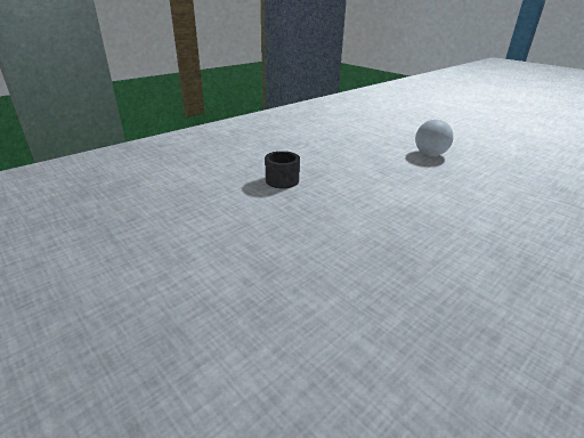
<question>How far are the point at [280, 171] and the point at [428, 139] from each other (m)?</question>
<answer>0.186</answer>
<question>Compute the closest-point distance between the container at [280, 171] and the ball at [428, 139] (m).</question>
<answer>0.156</answer>
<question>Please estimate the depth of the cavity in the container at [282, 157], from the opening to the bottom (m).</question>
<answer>0.022</answer>
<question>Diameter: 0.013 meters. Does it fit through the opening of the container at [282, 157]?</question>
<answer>Yes</answer>
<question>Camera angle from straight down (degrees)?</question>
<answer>58</answer>
